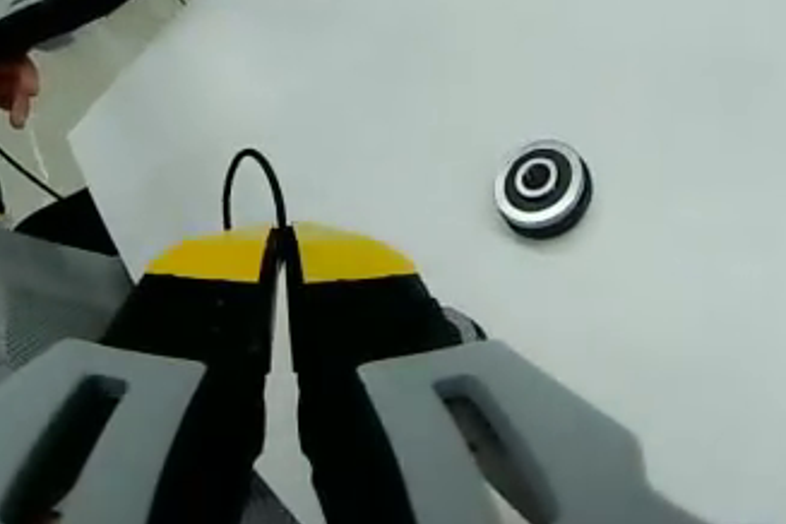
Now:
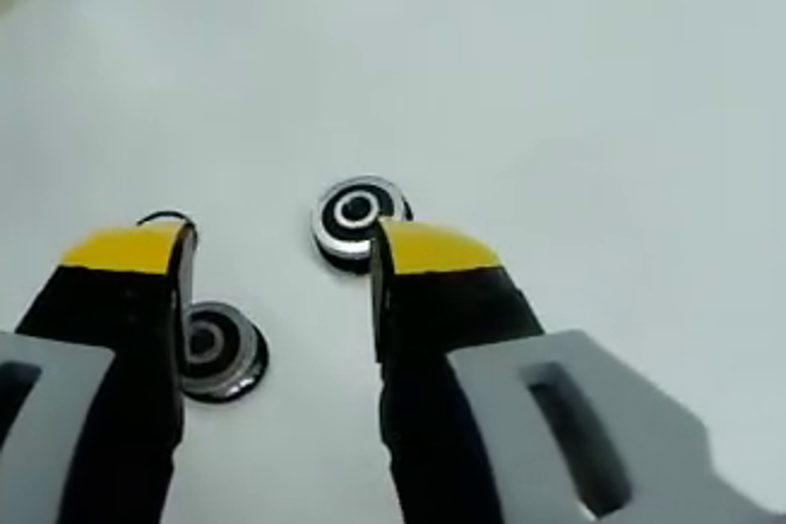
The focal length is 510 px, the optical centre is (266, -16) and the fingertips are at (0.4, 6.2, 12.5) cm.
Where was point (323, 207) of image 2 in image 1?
[503, 182]
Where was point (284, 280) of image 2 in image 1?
[478, 260]
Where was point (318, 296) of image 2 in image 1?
[517, 268]
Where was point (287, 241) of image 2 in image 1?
[472, 223]
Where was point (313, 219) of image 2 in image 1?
[495, 196]
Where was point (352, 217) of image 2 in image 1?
[533, 186]
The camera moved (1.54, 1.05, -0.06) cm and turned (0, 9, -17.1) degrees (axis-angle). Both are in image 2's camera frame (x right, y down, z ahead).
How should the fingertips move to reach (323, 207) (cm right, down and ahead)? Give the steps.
Match in image 1: (503, 182)
Lens distortion: too large to triangulate
Depth: about 20.5 cm
Right of the camera: about 2.5 cm
Down from the camera: about 9.7 cm
Offset = (right, down, depth) - fingertips = (2.5, 9.7, 20.5) - (0.4, 6.2, 12.5) = (2.1, 3.5, 8.0) cm
Between the fingers? no
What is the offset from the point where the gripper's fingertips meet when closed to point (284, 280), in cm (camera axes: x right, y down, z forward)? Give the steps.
Match in image 1: (478, 260)
Lens distortion: too large to triangulate
Depth: about 19.7 cm
Right of the camera: about 0.8 cm
Down from the camera: about 13.0 cm
Offset = (right, down, depth) - fingertips = (0.8, 13.0, 19.7) - (0.4, 6.2, 12.5) = (0.4, 6.8, 7.2) cm
Between the fingers? no
